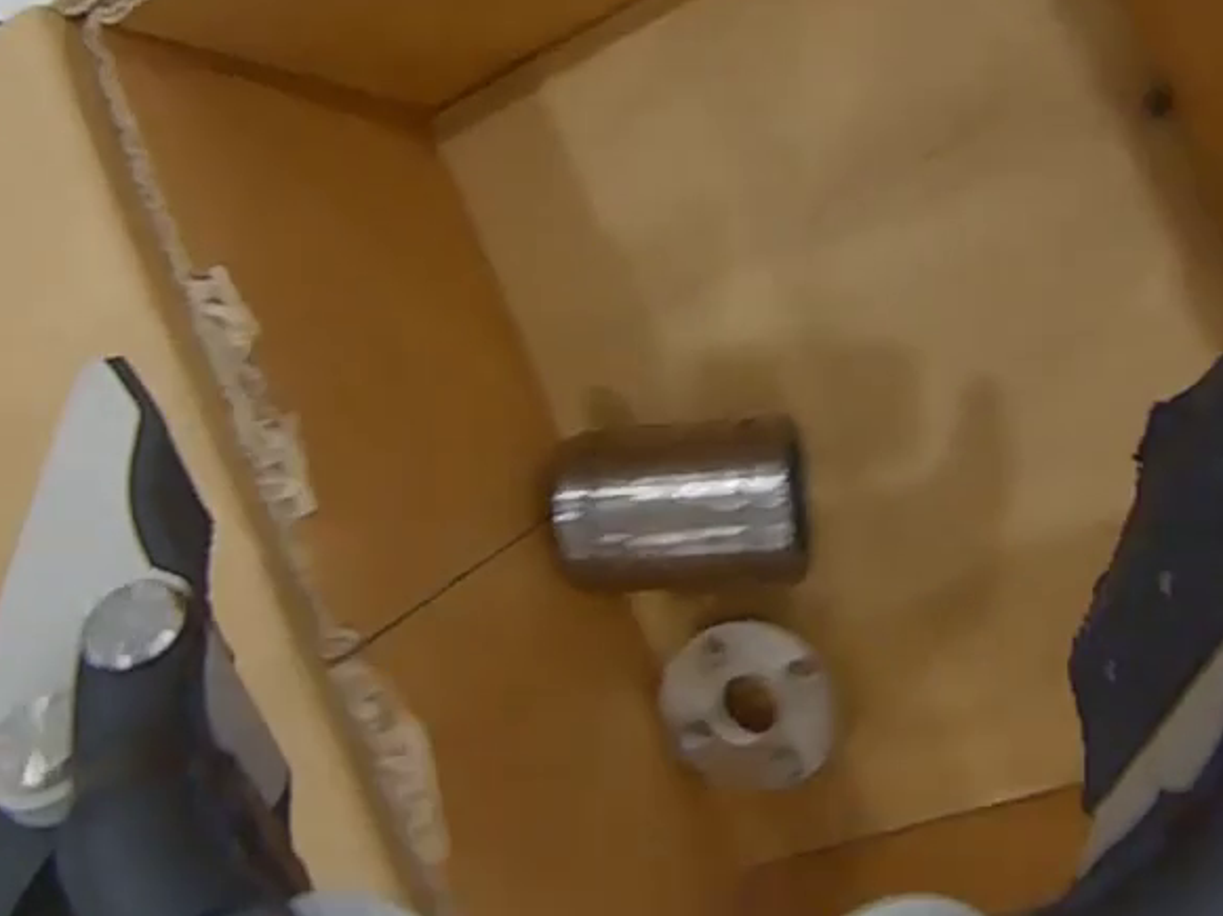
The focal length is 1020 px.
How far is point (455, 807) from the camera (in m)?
0.222
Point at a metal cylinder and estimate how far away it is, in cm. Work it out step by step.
Pixel: (699, 502)
Opposite edges: (550, 514), (804, 498)
Size in pixels = √((804 − 550)² + (514 − 498)²) = 255 px
True size ≈ 7.7 cm
Depth = focal length × true size ÷ size in pixels = 1020 × 7.7 ÷ 255 = 30.8 cm
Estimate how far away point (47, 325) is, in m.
0.208
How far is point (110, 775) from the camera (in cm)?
7.7
